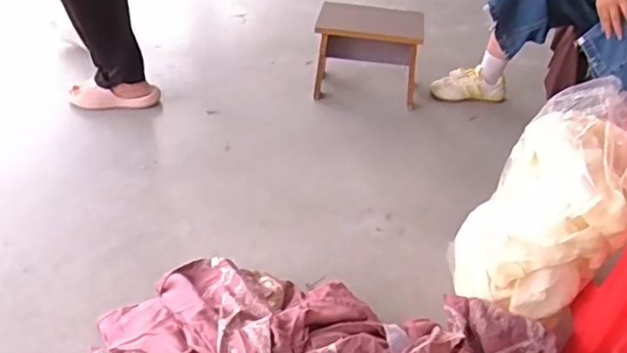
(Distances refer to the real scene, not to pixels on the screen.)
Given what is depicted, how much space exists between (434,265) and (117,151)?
81.8cm

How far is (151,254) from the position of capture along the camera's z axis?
115.6 centimetres

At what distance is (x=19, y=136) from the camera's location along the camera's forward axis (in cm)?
145.4

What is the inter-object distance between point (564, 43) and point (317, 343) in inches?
50.31

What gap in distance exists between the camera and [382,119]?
5.065 ft

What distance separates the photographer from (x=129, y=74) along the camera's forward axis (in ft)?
4.96

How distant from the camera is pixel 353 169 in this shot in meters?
1.37

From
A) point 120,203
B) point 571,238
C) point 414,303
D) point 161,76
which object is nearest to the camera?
point 571,238

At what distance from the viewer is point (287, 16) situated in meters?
2.09

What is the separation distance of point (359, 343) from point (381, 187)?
641 millimetres

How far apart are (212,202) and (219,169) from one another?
123 millimetres

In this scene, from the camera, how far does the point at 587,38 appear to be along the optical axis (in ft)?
4.22

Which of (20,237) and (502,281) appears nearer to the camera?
(502,281)

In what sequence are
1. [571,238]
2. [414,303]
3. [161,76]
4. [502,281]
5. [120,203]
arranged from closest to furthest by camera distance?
[571,238] → [502,281] → [414,303] → [120,203] → [161,76]

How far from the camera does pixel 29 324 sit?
995 mm

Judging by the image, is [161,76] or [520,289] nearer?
[520,289]

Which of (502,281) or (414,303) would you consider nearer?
(502,281)

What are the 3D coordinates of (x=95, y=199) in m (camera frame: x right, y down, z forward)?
(-0.481, 0.051, 1.269)

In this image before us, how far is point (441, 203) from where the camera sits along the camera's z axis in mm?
1365

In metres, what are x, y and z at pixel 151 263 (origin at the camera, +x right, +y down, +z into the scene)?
(-0.324, 0.173, 1.143)

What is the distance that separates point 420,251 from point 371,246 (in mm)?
104

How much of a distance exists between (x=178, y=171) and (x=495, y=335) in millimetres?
812

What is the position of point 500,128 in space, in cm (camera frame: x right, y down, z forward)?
(54.0, -14.0, 162.0)
